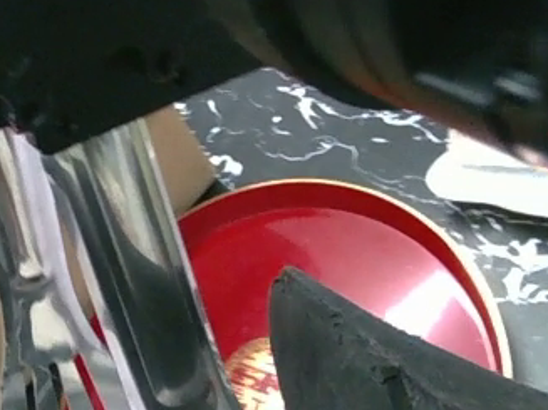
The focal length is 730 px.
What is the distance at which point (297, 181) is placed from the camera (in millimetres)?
553

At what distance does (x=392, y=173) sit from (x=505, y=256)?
101mm

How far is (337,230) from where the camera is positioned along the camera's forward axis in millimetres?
543

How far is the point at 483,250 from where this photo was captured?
501 millimetres

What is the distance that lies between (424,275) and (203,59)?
41.4 centimetres

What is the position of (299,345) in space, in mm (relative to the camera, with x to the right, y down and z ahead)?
(4, 24, 130)

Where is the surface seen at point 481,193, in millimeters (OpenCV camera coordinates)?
(128, -8, 504)

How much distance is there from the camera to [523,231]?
1.630 feet

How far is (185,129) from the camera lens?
0.558 metres

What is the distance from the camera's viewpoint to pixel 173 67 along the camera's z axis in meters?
0.101

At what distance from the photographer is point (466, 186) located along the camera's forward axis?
0.510 meters

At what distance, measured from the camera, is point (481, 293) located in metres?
0.461

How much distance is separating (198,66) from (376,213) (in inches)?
17.06

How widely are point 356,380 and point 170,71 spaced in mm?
49

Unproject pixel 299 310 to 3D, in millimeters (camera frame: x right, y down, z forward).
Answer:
(4, 18, 129)

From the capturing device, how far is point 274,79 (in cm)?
65.6
